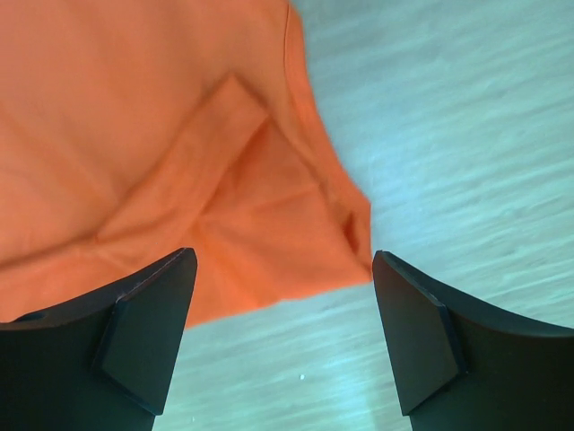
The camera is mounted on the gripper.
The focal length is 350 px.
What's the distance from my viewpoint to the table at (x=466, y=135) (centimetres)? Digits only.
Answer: 24.9
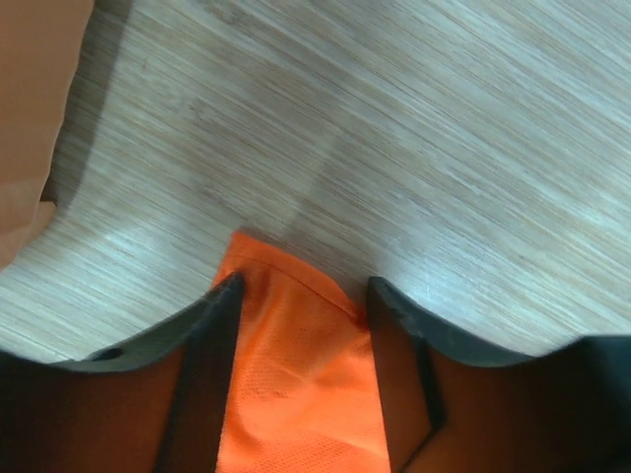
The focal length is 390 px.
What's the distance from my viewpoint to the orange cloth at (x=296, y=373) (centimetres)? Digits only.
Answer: 15.2
